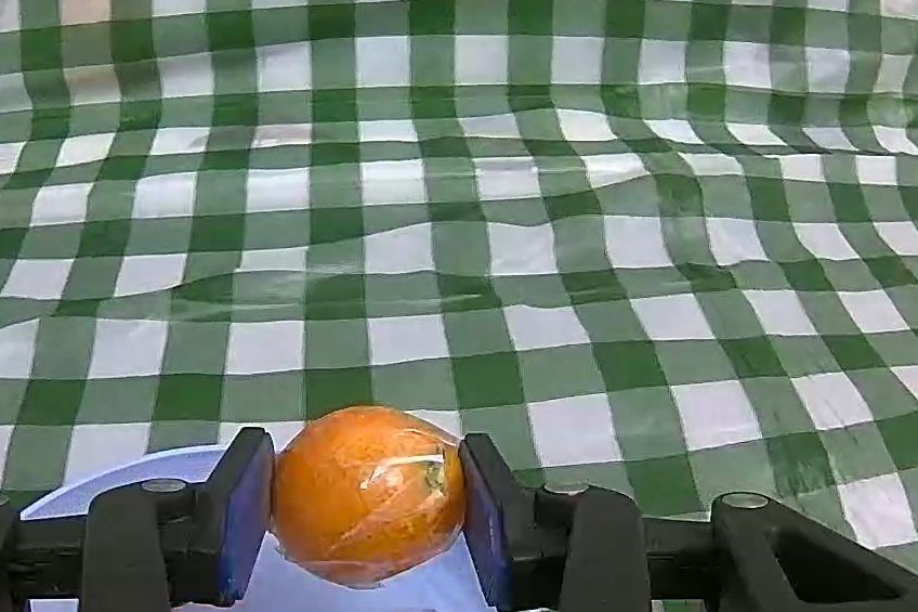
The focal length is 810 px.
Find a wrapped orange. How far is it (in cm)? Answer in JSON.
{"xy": [369, 499], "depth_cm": 12.0}
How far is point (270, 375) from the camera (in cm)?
33.3
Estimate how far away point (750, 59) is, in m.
0.49
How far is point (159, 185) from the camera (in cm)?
43.2
